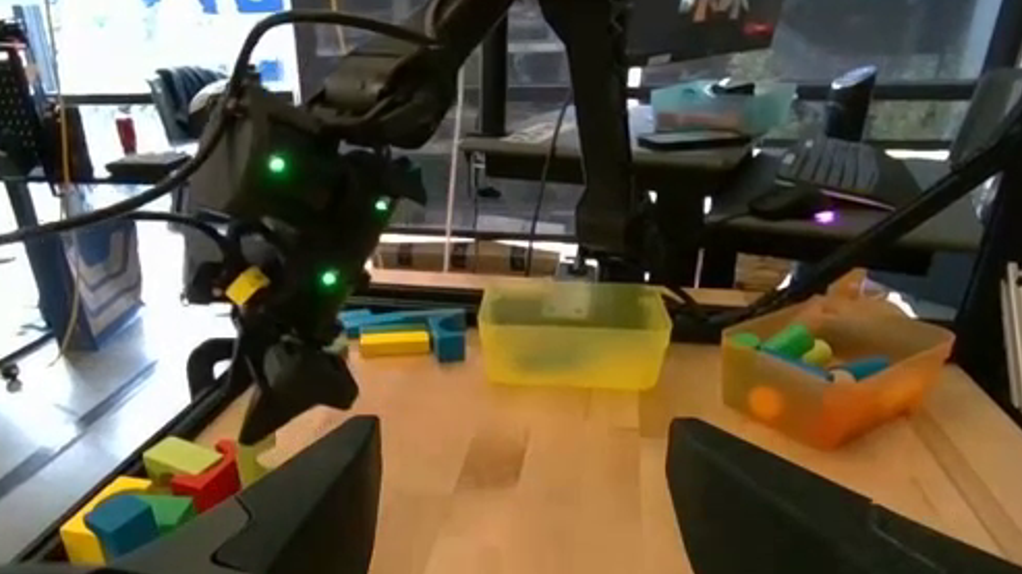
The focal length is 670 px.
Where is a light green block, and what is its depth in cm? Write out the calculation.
Location: (177, 456)
Opposite edges: (146, 464), (209, 449)
Size in pixels = sqrt((209 - 146)**2 + (464 - 449)**2) = 65 px
Real size ~ 4.9 cm
Depth = focal length * real size / size in pixels = 670 * 4.9 / 65 = 50.5 cm
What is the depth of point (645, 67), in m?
1.068
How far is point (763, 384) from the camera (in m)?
0.583
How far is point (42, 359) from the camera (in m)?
2.757
